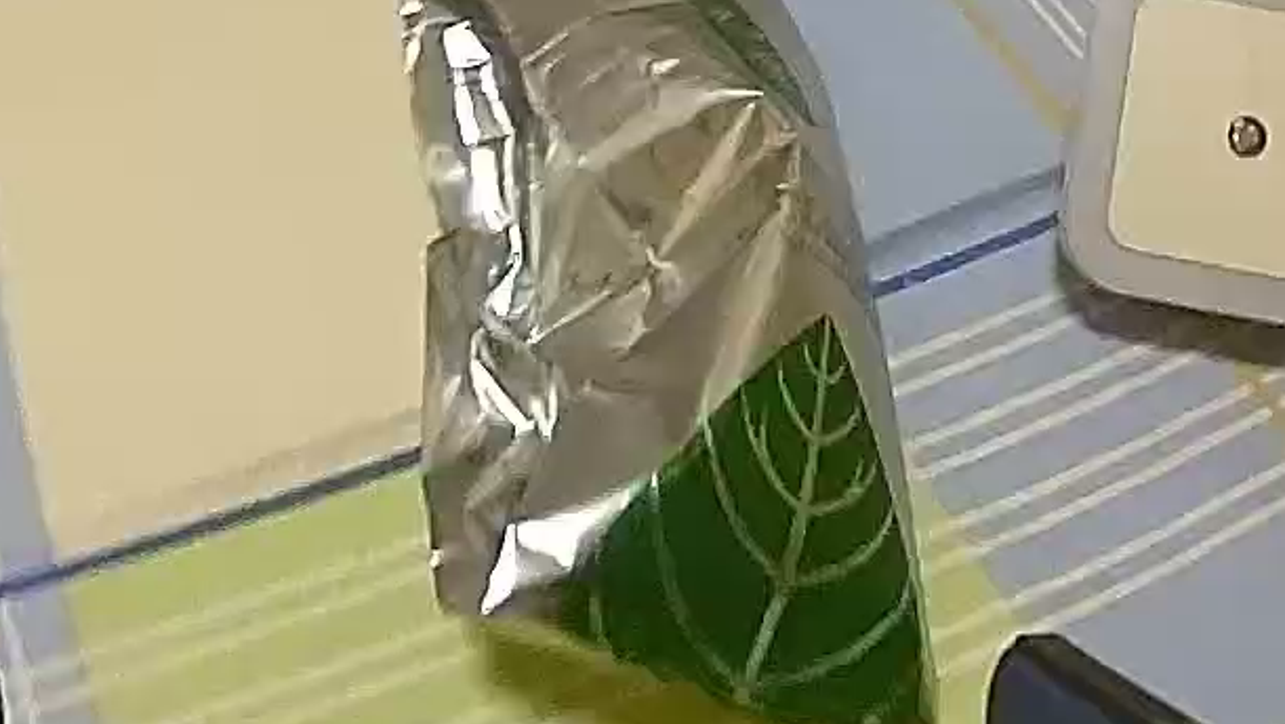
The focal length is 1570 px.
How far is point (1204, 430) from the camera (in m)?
0.261
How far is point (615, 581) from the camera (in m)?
0.207
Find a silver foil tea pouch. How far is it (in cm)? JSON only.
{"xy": [661, 445], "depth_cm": 21.6}
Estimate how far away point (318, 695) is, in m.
0.241
